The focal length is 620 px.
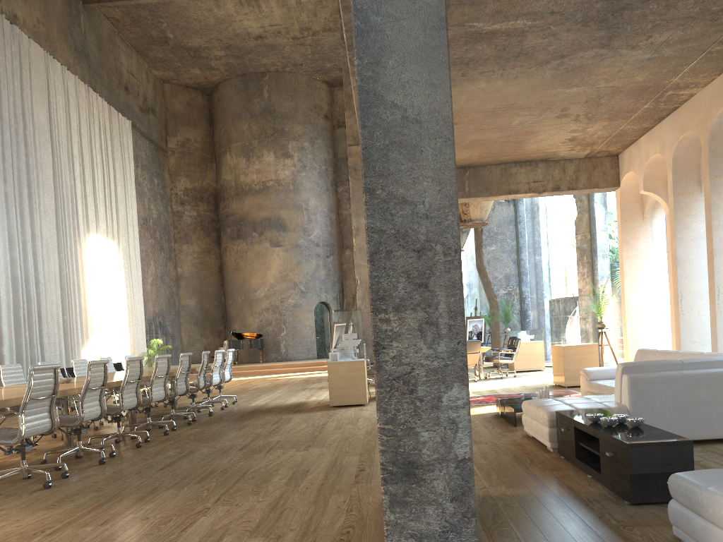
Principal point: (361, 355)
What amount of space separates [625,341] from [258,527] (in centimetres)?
871

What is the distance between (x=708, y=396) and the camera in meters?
5.18

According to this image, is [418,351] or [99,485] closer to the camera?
[418,351]

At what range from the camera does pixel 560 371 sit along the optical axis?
10.7 metres

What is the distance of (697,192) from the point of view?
851 centimetres

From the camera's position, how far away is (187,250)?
2477 cm

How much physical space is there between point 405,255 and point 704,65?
19.6 ft

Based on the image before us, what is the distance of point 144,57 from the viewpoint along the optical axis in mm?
22170

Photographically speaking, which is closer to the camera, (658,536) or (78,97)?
(658,536)

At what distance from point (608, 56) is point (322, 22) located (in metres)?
16.6

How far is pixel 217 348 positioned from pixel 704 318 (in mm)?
20128

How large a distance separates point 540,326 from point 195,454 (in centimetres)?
2370

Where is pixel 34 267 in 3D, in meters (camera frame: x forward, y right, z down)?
(14.35, -7.55, -2.01)

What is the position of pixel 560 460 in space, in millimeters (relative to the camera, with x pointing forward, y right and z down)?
(4949, 1591, 843)

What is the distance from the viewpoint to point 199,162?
25.2 metres

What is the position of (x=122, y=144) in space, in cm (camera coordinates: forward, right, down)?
(1977, -761, -671)

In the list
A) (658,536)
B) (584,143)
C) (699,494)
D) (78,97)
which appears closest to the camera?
(699,494)

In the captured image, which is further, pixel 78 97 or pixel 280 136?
pixel 280 136

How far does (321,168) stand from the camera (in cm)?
2491

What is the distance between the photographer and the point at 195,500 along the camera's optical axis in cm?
441

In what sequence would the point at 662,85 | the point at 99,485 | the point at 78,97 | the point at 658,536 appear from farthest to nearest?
the point at 78,97, the point at 662,85, the point at 99,485, the point at 658,536

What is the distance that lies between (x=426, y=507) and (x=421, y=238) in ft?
4.22

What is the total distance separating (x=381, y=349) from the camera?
9.72ft
